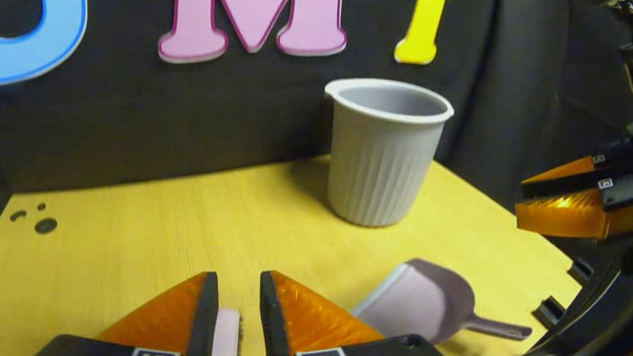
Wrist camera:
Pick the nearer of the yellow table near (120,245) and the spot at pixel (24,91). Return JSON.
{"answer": "spot at pixel (24,91)"}
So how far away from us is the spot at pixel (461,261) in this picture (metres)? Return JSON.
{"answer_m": 0.559}
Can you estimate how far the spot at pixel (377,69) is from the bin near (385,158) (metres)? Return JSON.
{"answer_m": 0.240}
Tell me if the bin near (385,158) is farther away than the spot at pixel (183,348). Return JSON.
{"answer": true}
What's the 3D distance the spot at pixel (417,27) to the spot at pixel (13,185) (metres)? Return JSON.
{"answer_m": 0.972}
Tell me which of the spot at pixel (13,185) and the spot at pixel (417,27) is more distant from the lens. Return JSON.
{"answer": "spot at pixel (417,27)"}
